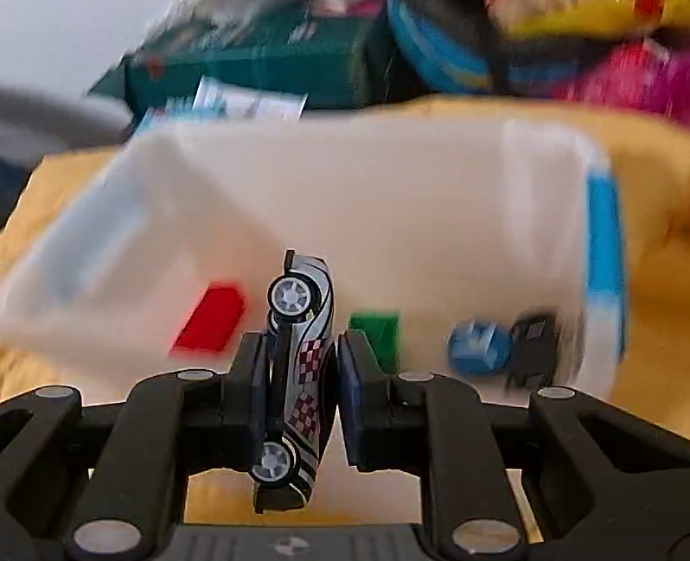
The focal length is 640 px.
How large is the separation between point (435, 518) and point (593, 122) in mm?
419

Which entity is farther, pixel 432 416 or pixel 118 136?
pixel 118 136

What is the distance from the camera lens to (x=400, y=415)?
0.329 ft

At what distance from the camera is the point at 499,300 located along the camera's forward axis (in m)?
0.390

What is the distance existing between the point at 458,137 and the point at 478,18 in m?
0.238

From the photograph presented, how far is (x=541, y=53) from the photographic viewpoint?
1.626ft

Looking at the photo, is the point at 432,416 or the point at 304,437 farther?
the point at 304,437

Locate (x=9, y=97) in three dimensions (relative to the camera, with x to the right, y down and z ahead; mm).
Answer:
(-574, -303, 967)

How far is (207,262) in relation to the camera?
16.94 inches

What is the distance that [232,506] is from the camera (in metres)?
0.326

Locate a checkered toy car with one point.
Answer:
[294, 379]

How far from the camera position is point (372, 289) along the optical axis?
0.418 m

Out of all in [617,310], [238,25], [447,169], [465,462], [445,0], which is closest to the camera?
[465,462]

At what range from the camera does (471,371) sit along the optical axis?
383 millimetres

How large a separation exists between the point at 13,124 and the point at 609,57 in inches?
38.30

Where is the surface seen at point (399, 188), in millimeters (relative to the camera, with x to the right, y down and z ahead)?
(31, -52, 364)

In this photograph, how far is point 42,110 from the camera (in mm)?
973

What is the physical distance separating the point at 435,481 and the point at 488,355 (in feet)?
1.037
